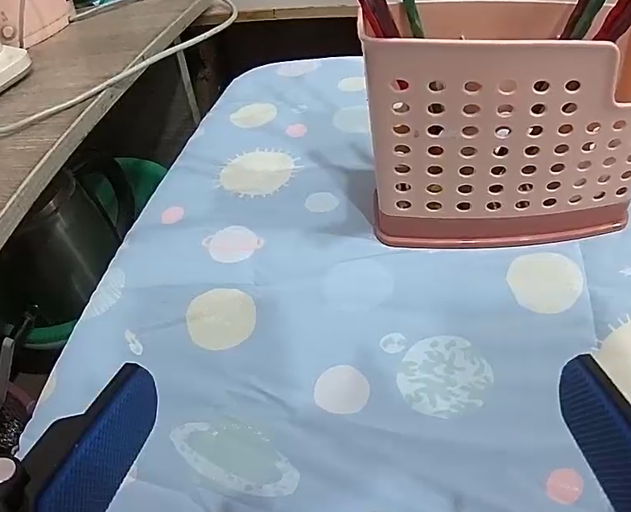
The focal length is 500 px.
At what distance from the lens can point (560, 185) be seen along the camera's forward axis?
0.919 feet

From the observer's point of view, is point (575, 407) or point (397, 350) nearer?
point (575, 407)

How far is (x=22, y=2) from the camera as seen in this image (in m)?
0.437

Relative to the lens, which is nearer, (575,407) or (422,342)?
(575,407)

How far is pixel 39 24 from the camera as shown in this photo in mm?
538

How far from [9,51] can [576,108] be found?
0.588 meters

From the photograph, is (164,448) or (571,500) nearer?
(571,500)

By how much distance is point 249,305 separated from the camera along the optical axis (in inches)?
12.26

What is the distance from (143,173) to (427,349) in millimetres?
569

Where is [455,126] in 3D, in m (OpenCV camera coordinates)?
(0.076, -0.071, 0.258)

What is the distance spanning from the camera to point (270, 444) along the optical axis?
24.7cm

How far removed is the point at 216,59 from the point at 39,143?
1.555 ft

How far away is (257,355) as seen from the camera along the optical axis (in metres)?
0.286

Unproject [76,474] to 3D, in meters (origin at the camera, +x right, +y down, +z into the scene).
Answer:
(-0.043, 0.040, 0.075)

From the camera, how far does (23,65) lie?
0.454 metres

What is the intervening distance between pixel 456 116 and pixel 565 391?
0.185 meters

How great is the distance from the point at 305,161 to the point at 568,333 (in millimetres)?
248

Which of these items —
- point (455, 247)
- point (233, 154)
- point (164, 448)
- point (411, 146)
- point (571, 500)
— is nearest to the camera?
point (571, 500)

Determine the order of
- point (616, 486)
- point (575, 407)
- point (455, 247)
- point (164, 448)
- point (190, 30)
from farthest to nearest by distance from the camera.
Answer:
point (190, 30) → point (455, 247) → point (164, 448) → point (575, 407) → point (616, 486)

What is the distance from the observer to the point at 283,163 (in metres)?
0.409

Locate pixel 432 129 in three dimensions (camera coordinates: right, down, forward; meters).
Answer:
(0.065, -0.070, 0.265)

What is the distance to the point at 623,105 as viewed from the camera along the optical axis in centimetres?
23.4

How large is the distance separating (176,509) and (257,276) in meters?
0.159
